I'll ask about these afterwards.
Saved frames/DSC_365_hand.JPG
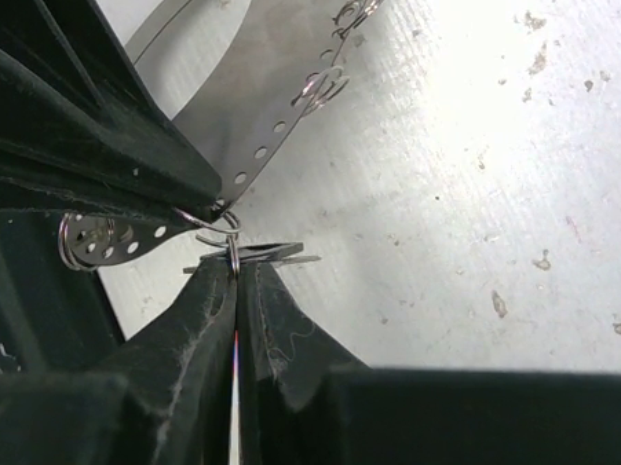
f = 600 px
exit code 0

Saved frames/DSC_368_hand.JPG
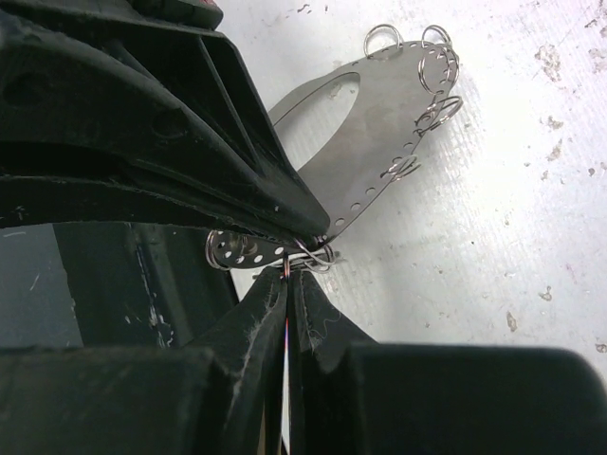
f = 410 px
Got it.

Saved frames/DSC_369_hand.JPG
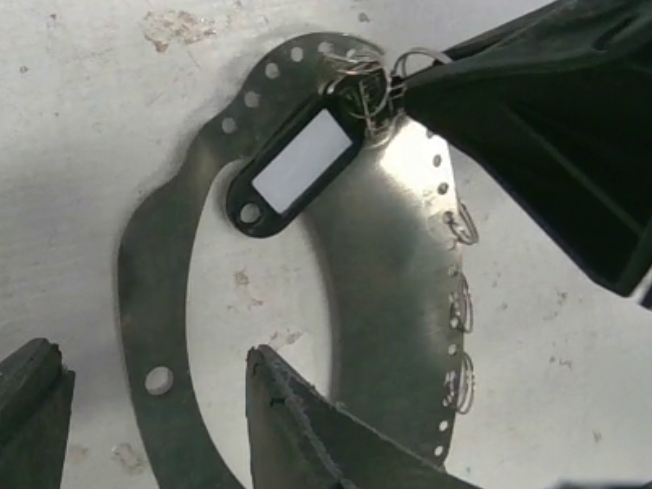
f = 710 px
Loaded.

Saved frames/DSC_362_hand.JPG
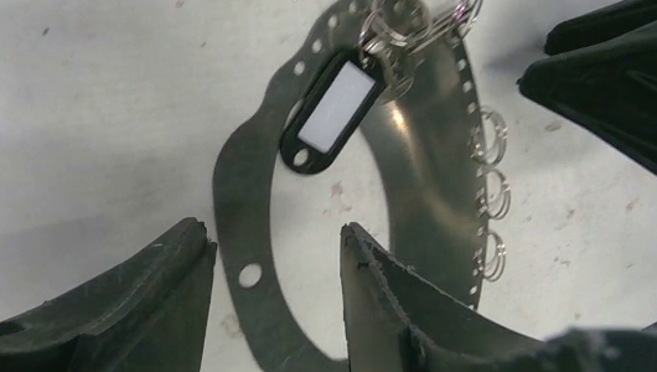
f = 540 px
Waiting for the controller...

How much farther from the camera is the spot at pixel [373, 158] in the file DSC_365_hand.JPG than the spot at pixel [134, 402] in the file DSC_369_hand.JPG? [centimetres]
5.7
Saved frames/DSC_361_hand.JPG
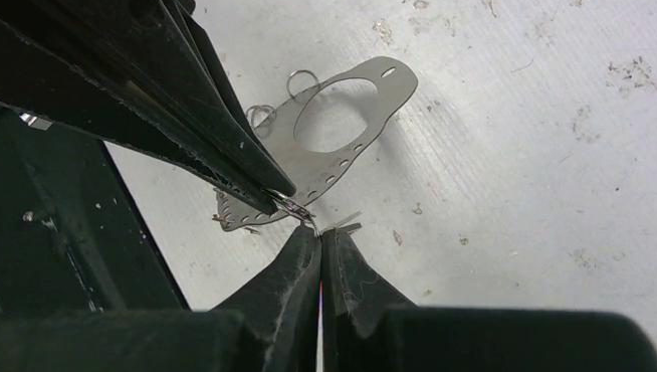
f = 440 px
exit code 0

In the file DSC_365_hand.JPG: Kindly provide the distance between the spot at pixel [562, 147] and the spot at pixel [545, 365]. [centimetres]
8.6
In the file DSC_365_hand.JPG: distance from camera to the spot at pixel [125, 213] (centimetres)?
13.6
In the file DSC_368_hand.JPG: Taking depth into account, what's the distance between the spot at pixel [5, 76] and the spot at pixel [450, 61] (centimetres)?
23.0
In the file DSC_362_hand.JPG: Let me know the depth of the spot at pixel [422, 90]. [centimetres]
20.9
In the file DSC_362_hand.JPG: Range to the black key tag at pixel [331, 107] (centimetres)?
18.8
